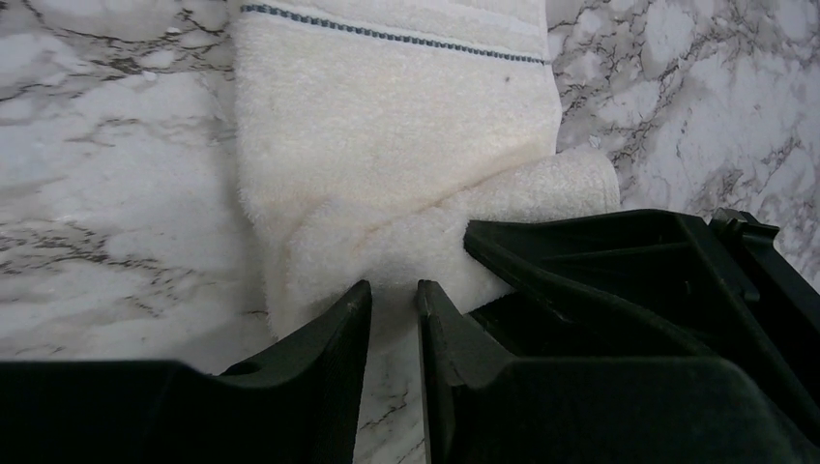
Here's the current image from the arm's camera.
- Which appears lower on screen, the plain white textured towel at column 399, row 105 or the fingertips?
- the fingertips
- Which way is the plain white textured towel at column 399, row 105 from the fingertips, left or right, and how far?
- 0.2 cm to the right
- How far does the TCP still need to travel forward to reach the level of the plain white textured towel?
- approximately 6.8 cm
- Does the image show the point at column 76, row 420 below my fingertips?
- yes
